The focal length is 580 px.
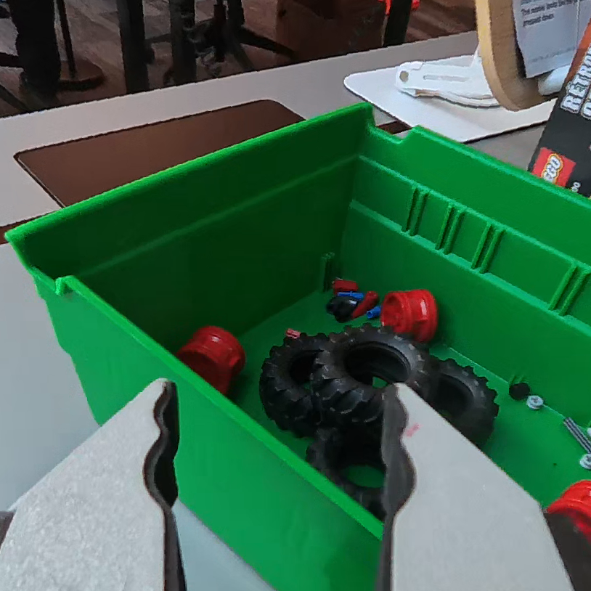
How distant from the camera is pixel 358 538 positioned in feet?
0.458

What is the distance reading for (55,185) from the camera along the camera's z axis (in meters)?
0.460

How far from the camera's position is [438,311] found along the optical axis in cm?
34.9

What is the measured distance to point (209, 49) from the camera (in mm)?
2871

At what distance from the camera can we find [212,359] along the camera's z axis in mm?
284

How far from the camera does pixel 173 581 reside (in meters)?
0.072

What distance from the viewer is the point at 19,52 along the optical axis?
2.127m

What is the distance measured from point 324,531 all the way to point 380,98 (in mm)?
563

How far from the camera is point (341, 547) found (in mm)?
151

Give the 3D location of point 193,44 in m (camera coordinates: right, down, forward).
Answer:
(-0.340, -0.775, 2.195)

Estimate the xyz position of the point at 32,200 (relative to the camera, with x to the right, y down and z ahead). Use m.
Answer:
(-0.187, -0.060, 0.441)

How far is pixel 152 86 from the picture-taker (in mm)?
2651

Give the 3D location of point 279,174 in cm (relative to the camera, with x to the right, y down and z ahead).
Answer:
(-0.9, -5.5, 31.9)
